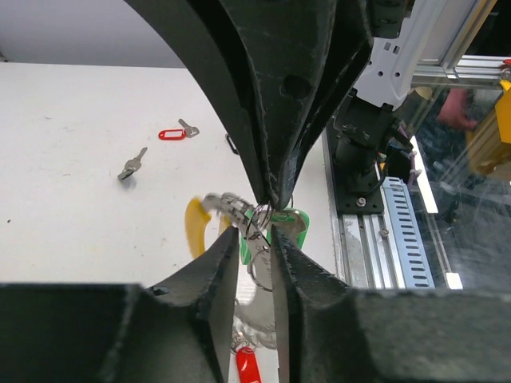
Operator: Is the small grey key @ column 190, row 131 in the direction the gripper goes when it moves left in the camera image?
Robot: yes
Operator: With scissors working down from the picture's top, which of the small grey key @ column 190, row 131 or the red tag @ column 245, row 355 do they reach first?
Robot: the small grey key
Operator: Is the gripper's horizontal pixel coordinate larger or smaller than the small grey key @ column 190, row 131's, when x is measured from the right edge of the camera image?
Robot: smaller
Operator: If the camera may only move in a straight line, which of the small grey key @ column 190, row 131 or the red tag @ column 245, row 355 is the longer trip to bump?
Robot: the small grey key
